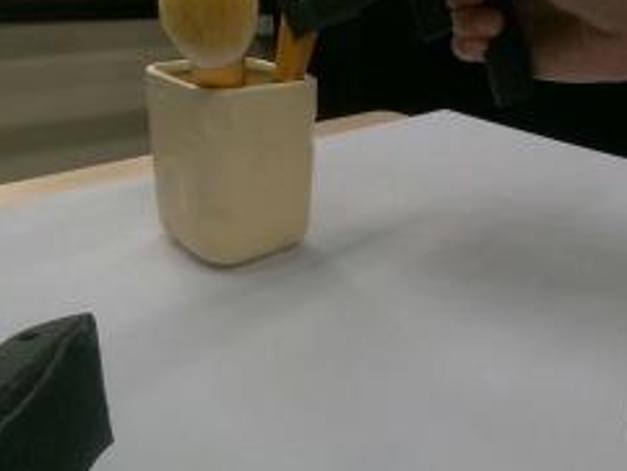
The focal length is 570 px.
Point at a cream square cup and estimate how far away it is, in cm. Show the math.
Pixel: (232, 147)
Edge pixels: (231, 89), (231, 264)
Apparent span = 264 - 89 = 175 px
True span ≈ 10.2 cm
Depth = focal length × true span / apparent span = 570 × 10.2 / 175 = 33.2 cm
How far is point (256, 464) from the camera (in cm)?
22.2
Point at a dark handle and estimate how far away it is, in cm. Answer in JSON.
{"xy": [508, 55], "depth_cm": 32.9}
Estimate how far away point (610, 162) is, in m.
0.586
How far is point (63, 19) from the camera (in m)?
1.037
